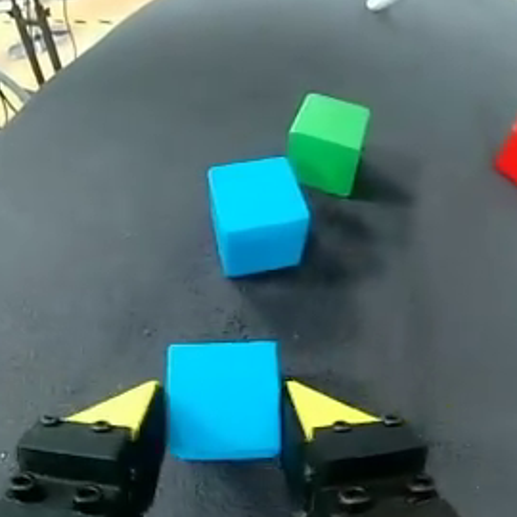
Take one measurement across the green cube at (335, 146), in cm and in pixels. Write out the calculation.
Physical size ≈ 2.9 cm
Opposite edges: (290, 134), (360, 153)
Apparent size = √((360 - 290)² + (153 - 134)²) = 73 px
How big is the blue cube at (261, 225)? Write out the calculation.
Physical size ≈ 4.0 cm
Opposite edges: (250, 162), (270, 269)
Apparent size = √((270 - 250)² + (269 - 162)²) = 109 px
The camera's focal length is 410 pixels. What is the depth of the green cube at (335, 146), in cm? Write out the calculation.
Depth = focal length × physical size / apparent size = 410 × 2.9 / 73 = 16.3 cm
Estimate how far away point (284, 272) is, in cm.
15.4
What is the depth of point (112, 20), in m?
1.983
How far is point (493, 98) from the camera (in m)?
0.227
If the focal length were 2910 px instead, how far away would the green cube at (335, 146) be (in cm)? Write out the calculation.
Depth = focal length × physical size / apparent size = 2910 × 2.9 / 73 = 115.6 cm
